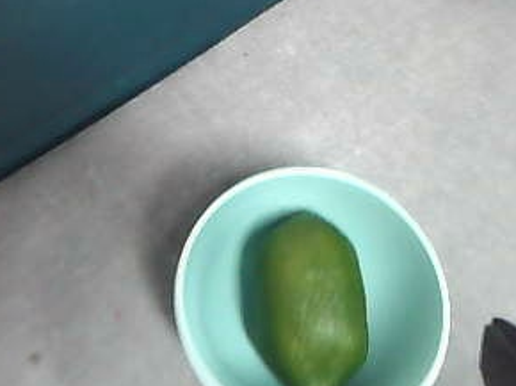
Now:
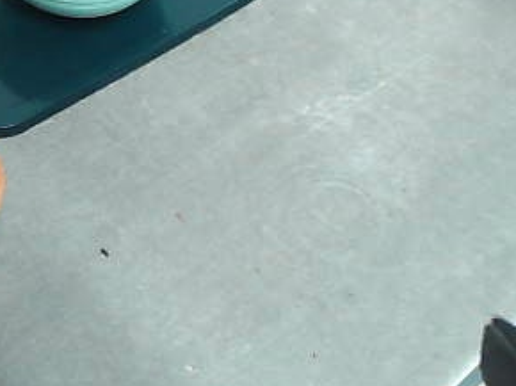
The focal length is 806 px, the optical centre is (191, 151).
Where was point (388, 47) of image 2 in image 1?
[371, 103]
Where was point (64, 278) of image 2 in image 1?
out of view
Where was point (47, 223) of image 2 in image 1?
out of view
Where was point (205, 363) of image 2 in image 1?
out of view
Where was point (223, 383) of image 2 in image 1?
out of view
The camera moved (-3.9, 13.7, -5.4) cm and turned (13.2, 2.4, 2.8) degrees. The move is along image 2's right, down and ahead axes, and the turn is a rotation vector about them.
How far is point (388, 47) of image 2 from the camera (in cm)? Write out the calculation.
Same point in image 1: (371, 103)
Lens distortion: small
Corrected for the turn = (371, 103) rotated by (-13.2, -2.4, -2.8) degrees = (340, 282)
Shift in y = 282 - 47 = 235 px
Pixels from centre = 282 - 151 = 131 px
Depth = (focal length * move down - pixels from centre * move ahead) / shift = (806 * 13.7 - 131 * (-5.4)) / 235 = (11042.2 - (-707.4)) / 235 = 11749.6 / 235 = 50.0 cm
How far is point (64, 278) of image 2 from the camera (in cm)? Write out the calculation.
Same point in image 1: out of view, so can't triangulate
Depth ~ 38.9 cm
